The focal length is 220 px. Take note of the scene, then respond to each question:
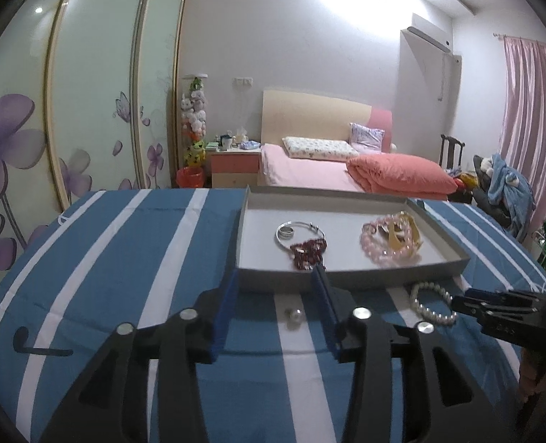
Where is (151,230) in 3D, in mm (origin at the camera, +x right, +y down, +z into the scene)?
(-182, 13, 295)

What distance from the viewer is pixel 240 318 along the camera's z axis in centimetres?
18.7

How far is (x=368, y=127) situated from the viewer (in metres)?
2.087

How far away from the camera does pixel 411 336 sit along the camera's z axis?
0.064m

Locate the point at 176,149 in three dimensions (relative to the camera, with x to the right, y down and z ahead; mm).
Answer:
(-975, -725, 1996)

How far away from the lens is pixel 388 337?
61 millimetres

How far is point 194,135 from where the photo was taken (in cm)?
186.3

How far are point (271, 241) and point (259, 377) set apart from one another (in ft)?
0.595

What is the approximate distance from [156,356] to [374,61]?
2.764 m

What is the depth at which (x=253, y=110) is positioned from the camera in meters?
1.991

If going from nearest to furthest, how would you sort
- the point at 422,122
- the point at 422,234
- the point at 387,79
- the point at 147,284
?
the point at 147,284 → the point at 422,234 → the point at 387,79 → the point at 422,122

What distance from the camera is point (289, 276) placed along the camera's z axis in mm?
202

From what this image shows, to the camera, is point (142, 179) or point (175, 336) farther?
point (142, 179)

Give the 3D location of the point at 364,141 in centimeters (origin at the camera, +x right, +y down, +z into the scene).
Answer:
(94.2, -82.8, 204.4)

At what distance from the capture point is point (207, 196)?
1.322ft

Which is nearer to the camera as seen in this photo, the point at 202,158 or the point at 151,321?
the point at 151,321

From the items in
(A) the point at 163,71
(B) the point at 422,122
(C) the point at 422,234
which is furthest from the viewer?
(B) the point at 422,122

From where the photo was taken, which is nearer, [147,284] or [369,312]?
[369,312]

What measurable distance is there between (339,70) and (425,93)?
1.269 m

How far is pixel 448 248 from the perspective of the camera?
272 mm

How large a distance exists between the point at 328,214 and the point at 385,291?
17.8 centimetres

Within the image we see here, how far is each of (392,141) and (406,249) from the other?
2591 mm

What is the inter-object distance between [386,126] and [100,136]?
2.602 meters
